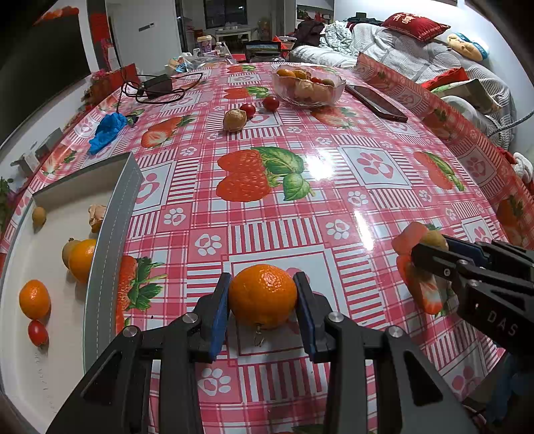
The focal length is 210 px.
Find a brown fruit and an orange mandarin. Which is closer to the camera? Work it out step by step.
Brown fruit: pixel (235, 119), depth ≈ 21.6 cm
Orange mandarin: pixel (263, 295), depth ≈ 9.1 cm
Comparison: 9.1 < 21.6
Closer: orange mandarin
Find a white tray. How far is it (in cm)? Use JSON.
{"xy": [109, 234], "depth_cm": 12.0}
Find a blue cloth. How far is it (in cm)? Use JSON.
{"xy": [106, 132], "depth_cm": 26.1}
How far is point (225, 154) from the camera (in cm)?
20.2
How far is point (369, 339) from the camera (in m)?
0.06
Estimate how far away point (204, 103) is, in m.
0.29
